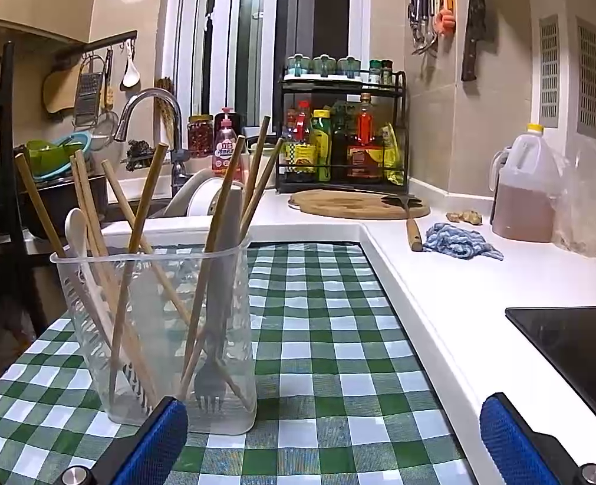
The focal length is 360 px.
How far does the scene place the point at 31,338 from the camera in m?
0.743

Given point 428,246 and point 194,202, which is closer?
point 428,246

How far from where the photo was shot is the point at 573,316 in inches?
12.16

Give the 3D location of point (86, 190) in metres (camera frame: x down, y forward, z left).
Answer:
(-0.048, 0.255, 0.170)

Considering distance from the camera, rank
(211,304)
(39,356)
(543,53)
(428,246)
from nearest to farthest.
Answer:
(211,304) → (39,356) → (428,246) → (543,53)

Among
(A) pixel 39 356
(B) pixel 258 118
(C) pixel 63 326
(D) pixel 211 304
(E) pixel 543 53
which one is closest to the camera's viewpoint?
(D) pixel 211 304

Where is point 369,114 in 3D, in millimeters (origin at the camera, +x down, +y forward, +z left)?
(-397, 1046, -209)

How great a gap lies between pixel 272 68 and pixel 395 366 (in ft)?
3.943

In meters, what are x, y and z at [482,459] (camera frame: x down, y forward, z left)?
(0.135, 0.177, -0.116)

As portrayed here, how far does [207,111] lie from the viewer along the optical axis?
130.3 centimetres

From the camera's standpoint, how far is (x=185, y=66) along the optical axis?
1271 millimetres

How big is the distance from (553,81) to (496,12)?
0.220 metres

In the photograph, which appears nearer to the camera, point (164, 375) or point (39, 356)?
point (164, 375)

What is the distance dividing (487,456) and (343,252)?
0.541 m

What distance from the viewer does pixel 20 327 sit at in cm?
72.8

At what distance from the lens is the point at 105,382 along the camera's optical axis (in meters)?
0.253

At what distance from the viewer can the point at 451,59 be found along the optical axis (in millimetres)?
736

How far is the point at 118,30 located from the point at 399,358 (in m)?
1.453

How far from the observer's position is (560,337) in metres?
0.271

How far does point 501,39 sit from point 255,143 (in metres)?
0.877

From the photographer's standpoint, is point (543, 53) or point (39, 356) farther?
point (543, 53)

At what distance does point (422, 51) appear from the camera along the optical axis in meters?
0.912

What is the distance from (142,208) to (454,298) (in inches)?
12.86
